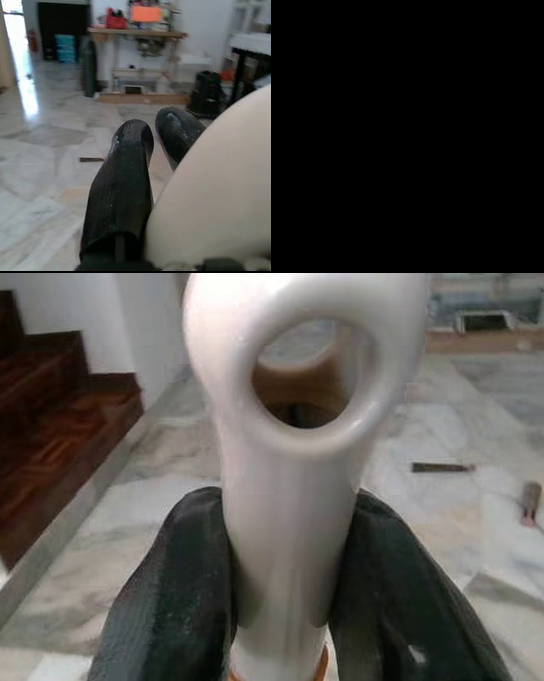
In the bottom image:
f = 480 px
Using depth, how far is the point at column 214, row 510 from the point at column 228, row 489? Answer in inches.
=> 0.3 inches
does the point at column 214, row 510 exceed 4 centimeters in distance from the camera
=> Yes
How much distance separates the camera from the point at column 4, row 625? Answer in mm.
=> 1053 millimeters
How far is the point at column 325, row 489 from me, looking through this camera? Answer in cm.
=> 6.7 centimeters
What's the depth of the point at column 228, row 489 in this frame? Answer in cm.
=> 7.2 centimeters
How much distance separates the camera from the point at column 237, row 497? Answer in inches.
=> 2.8 inches
